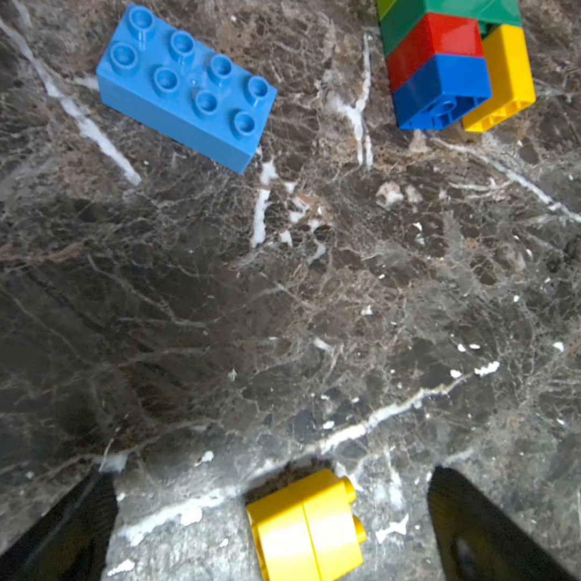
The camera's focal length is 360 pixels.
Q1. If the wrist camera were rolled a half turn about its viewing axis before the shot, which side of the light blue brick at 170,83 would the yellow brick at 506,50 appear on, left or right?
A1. left

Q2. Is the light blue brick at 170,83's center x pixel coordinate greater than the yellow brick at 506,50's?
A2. no

